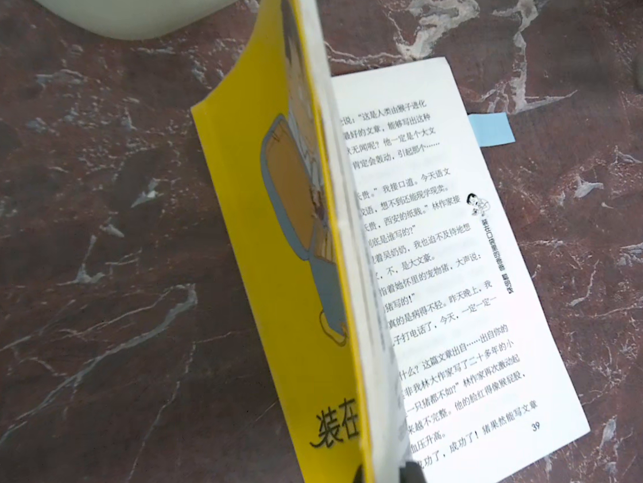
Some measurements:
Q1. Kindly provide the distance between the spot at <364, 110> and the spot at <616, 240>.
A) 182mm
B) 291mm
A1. A

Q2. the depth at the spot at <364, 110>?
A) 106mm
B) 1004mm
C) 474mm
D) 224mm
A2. D

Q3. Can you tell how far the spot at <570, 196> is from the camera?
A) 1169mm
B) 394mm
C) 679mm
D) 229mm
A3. D

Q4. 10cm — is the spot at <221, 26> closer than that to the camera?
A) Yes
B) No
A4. B

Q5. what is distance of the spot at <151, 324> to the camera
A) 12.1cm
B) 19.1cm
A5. B

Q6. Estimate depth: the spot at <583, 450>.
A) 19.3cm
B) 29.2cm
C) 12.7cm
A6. A

